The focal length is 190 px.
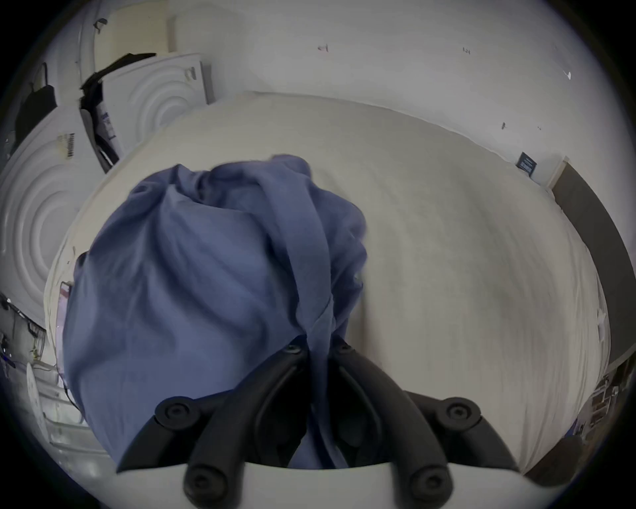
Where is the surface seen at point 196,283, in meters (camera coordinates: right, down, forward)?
(-0.100, 0.023, 0.132)

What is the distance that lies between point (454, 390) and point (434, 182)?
0.947 ft

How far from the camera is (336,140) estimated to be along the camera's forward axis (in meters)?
0.307

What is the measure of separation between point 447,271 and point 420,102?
0.931 meters

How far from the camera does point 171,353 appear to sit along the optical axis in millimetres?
110

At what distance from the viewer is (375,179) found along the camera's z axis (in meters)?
0.239

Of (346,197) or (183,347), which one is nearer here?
(183,347)

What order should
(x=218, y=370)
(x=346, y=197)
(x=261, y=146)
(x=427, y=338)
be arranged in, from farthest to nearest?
(x=261, y=146) > (x=346, y=197) > (x=427, y=338) > (x=218, y=370)

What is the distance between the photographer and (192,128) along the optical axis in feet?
1.198

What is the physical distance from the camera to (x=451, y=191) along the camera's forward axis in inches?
9.81

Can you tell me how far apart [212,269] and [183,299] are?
0.038 m

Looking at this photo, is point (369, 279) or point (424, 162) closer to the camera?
point (369, 279)

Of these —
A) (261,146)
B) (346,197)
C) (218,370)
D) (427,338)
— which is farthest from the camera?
(261,146)

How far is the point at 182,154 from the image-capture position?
0.276 m

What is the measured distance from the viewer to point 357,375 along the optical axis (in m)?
0.066

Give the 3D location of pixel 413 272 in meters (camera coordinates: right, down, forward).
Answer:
(0.090, 0.016, 0.163)

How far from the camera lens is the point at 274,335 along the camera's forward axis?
0.121 meters

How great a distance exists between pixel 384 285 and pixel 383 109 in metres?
0.750

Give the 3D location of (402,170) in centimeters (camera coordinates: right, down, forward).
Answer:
(13.5, -13.5, 26.3)

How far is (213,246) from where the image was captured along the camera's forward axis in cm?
13.2

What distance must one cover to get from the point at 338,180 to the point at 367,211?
0.208ft

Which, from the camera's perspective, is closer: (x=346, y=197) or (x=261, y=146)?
(x=346, y=197)

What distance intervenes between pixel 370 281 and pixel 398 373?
0.264 ft
